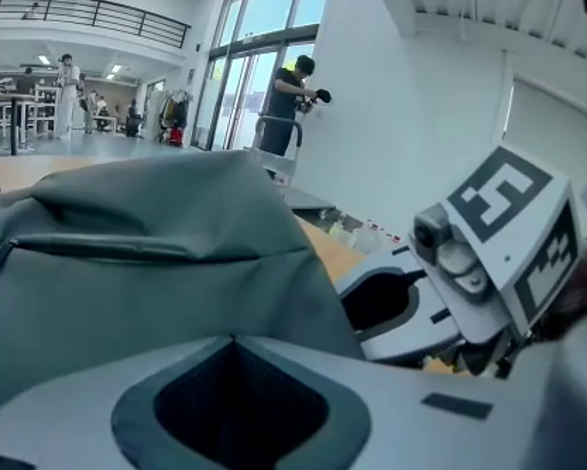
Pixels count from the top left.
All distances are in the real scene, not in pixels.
The estimated distance from point [356, 81] to point [421, 198] is 1.57 metres.
The estimated distance from point [367, 199] to point [243, 67] is 3.71 metres.
The estimated distance from point [123, 78] to point [383, 83] is 7.27 metres.
The camera sees point [243, 67] at a depth of 3.64 metres.
Point [367, 199] lies at roughly 2.55 metres from the camera.
In this image, the depth of point [123, 78] is roughly 4.27 metres.
From where the picture was taken, point [346, 74] is about 2.40 metres away.
The depth of point [356, 81] is 2.35 metres.
